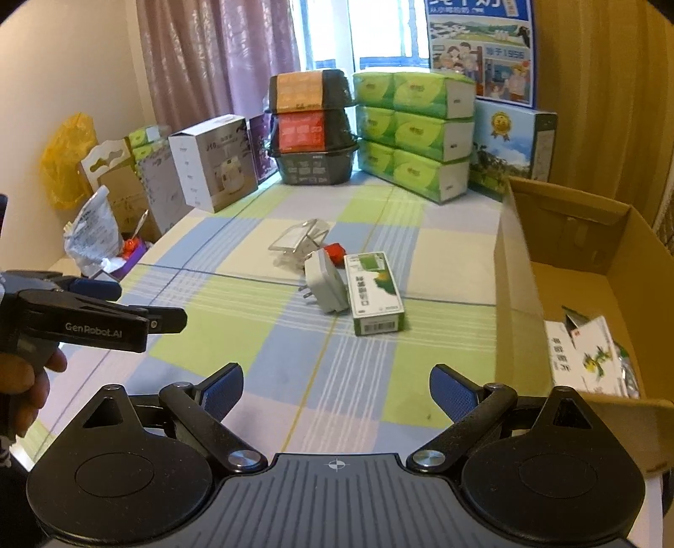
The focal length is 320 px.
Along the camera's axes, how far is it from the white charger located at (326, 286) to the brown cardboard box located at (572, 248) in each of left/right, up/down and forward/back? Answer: Right by 35.8 cm, up by 5.8 cm and forward by 1.5 cm.
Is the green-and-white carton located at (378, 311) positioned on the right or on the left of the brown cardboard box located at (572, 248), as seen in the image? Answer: Left.
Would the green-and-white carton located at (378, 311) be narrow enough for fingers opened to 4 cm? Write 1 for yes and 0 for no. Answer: 0
